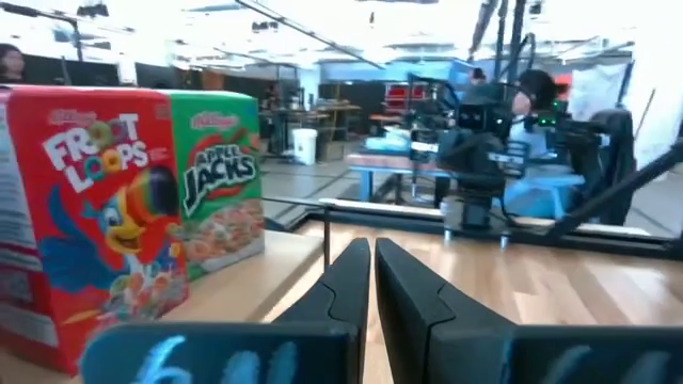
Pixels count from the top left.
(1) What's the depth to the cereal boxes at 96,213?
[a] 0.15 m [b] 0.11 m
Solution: [a] 0.15 m
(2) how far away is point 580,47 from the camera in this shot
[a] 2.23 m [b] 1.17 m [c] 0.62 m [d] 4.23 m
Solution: [d] 4.23 m
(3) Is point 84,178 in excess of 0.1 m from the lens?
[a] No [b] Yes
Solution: [b] Yes
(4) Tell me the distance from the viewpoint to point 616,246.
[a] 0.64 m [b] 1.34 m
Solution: [a] 0.64 m
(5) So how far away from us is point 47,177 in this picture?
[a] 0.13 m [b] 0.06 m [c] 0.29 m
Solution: [a] 0.13 m
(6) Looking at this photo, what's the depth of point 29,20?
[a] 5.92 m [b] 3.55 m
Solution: [b] 3.55 m
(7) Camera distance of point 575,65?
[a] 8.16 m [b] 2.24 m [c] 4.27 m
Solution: [c] 4.27 m
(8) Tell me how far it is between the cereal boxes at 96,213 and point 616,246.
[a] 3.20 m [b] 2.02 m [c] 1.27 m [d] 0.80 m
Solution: [d] 0.80 m
